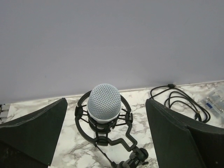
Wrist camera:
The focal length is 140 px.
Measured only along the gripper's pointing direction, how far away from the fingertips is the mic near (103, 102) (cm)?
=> For the fingertips to be even with the mic near (103, 102), the arm must advance 1.0 centimeters.
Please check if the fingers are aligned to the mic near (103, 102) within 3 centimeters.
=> Yes
